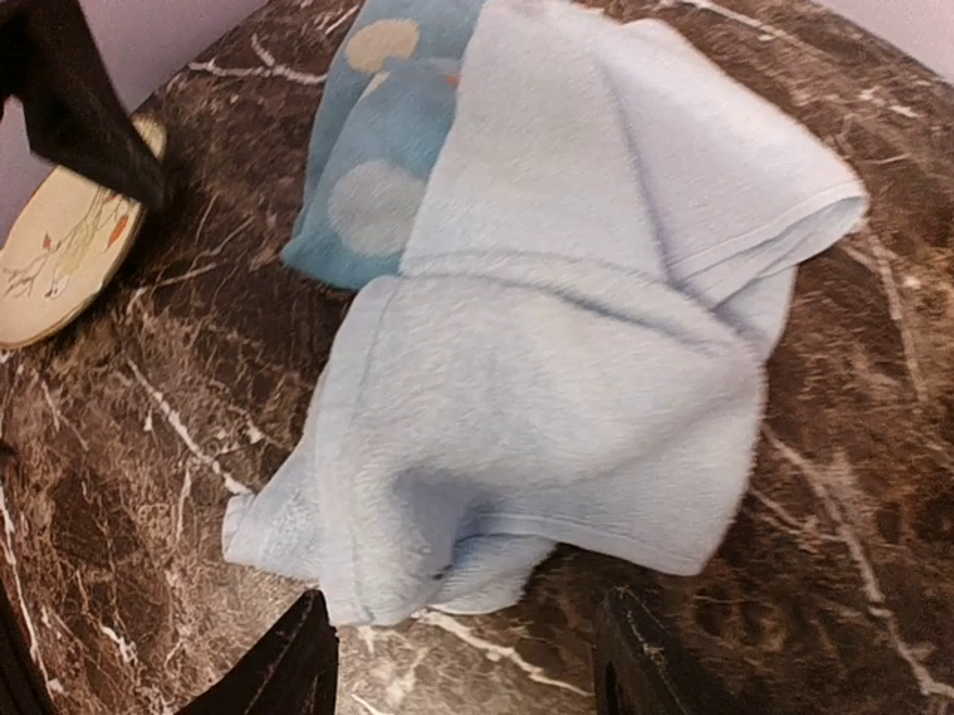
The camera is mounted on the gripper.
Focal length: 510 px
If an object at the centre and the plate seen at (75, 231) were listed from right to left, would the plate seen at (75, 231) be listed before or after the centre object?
After

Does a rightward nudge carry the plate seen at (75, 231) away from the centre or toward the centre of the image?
Toward the centre

